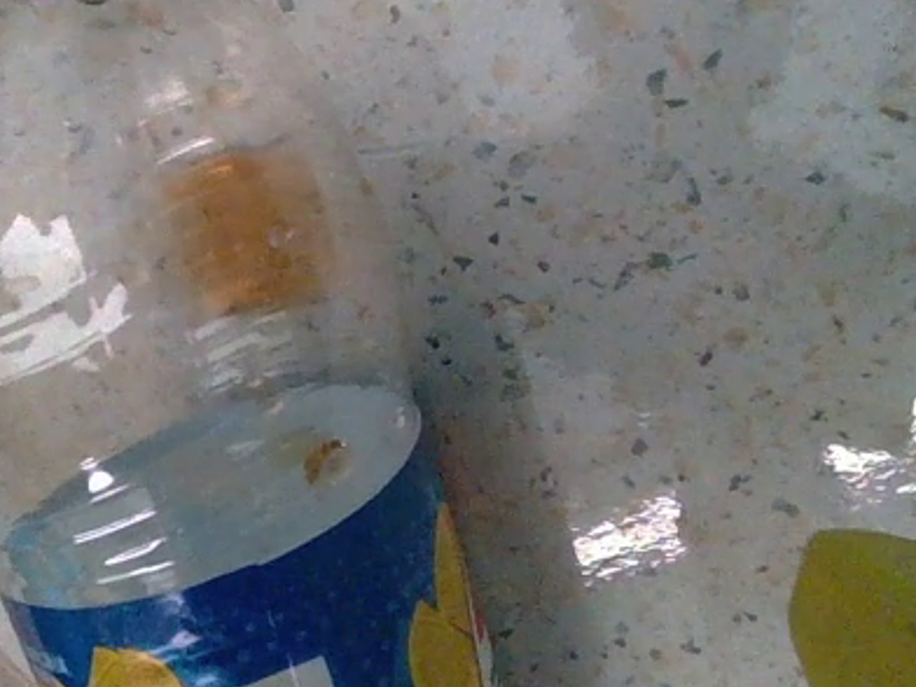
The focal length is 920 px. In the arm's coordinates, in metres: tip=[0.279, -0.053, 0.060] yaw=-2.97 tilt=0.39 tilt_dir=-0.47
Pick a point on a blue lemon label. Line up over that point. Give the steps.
Blue lemon label: pixel (239, 632)
Where the gripper would land: (350, 553)
Error right in the image ≈ -0.009 m
Error up in the image ≈ -0.006 m
Image right, in the arm's axes = (cos(yaw), sin(yaw)) = (cos(-2.97), sin(-2.97)) = (-0.985, -0.171)
Image up, in the arm's axes = (-sin(yaw), cos(yaw)) = (0.171, -0.985)
Move = error right × image right + error up × image up = -0.009 × (-0.985, -0.171) + (-0.006) × (0.171, -0.985) = (0.008, 0.007) m
New position = tip + move = (0.279, -0.053) + (0.008, 0.007) = (0.287, -0.046) m
Length of the move = √(0.008² + 0.007²) = 0.011 m
Lined up before the move (within 0.02 m)? 0.011 < 0.02, so yes
